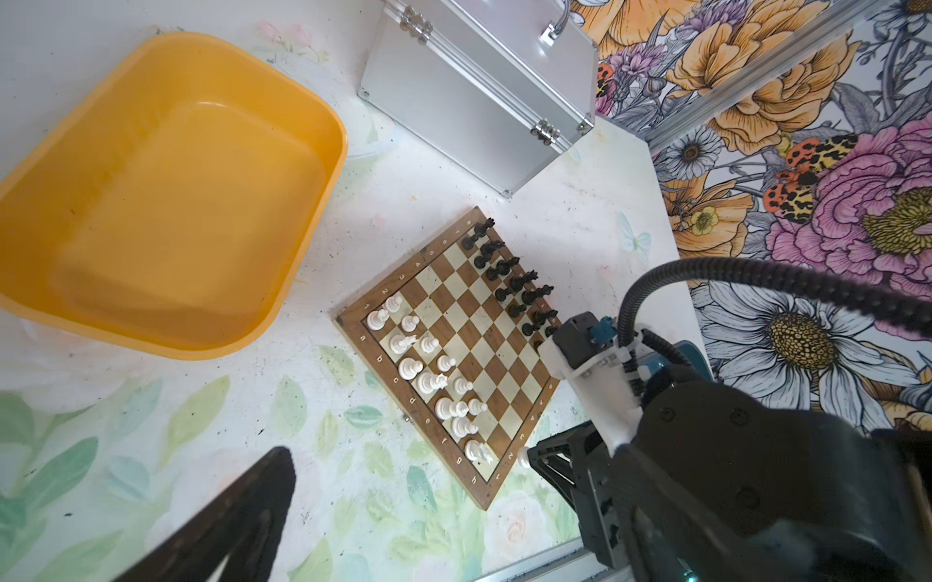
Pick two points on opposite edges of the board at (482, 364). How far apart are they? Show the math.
True span ≈ 23.8 cm
Edge pixels: (403, 263), (533, 429)
Span in the image = √((533 - 403)² + (429 - 263)²) = 211 px
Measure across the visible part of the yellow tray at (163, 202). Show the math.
True span ≈ 24.4 cm
Edge pixels: (99, 339), (229, 44)
Span in the image = √((229 - 99)² + (339 - 44)²) = 322 px
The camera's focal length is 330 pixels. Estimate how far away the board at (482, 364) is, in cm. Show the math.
Depth = focal length × true span / span in the image = 330 × 23.8 / 211 = 37.2 cm
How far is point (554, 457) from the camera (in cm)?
29.1
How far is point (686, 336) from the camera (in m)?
0.655
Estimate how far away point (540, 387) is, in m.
0.414
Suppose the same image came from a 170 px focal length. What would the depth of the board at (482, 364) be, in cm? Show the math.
Depth = focal length × true span / span in the image = 170 × 23.8 / 211 = 19.2 cm
